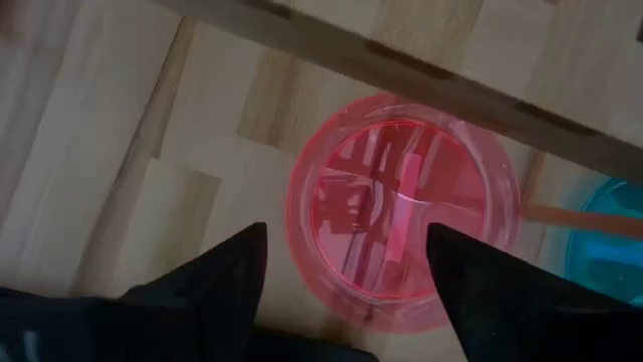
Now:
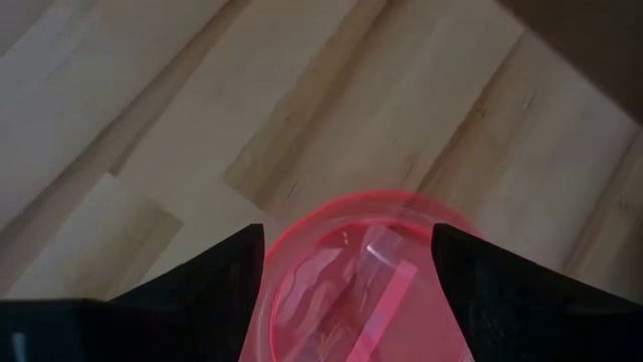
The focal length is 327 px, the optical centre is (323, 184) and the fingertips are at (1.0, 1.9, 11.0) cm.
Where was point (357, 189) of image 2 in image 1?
[347, 105]
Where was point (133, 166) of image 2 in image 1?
[168, 147]
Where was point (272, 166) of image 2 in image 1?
[272, 111]
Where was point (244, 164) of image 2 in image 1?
[251, 119]
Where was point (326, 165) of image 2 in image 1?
[314, 95]
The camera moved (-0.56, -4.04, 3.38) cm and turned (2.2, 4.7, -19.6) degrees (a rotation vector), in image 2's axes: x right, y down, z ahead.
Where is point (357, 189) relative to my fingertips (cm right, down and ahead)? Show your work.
Same point in image 1: (347, 105)
Lens distortion: small
With the camera's turn undone = (347, 105) rotated by (-2.2, -4.7, 19.6) degrees = (343, 126)
Disparity in y = 126 − 189 = -63 px
Pixels from centre = 126 − 184 = -58 px
Depth = (focal length × move down − pixels from centre × move ahead) ÷ disparity = (327 × (-4.04) − (-58) × 3.38) ÷ (-63) = (-1321.08 − (-196.04)) ÷ (-63) = -1125.04 ÷ (-63) = 17.9 cm
Right of the camera = (x − centre x) × depth ÷ focal length = (357 − 323) × 17.9 ÷ 327 = 1.9 cm
Down from the camera = (y − centre y) × depth ÷ focal length = (189 − 184) × 17.9 ÷ 327 = 0.3 cm
From the fingertips = (right, down, depth) − fingertips = (1.9, 0.3, 17.9) − (1.0, 1.9, 11.0) = (0.9, -1.6, 6.9) cm
Would the fingertips close on that exact spot? no
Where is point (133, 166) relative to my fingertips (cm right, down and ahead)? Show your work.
Same point in image 1: (168, 147)
Lens distortion: small
With the camera's turn undone = (168, 147) rotated by (-2.2, -4.7, 19.6) degrees = (156, 102)
Disparity in y = 102 − 166 = -64 px
Pixels from centre = 102 − 184 = -82 px
Depth = (focal length × move down − pixels from centre × move ahead) ÷ disparity = (327 × (-4.04) − (-82) × 3.38) ÷ (-64) = (-1321.08 − (-277.16)) ÷ (-64) = -1043.92 ÷ (-64) = 16.3 cm
Right of the camera ≈ -9.7 cm
Down from the camera ≈ -0.9 cm
From the fingertips = (right, down, depth) − fingertips = (-9.7, -0.9, 16.3) − (1.0, 1.9, 11.0) = (-10.7, -2.8, 5.3) cm
Would the fingertips close on that exact spot? no
